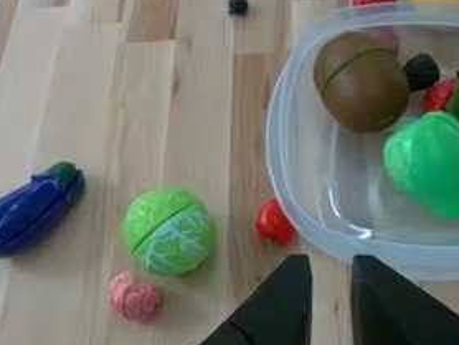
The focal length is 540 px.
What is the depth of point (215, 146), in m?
0.352
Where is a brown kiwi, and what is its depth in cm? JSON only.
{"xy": [360, 80], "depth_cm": 32.5}
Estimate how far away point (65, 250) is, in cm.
32.7
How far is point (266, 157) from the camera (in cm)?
34.5
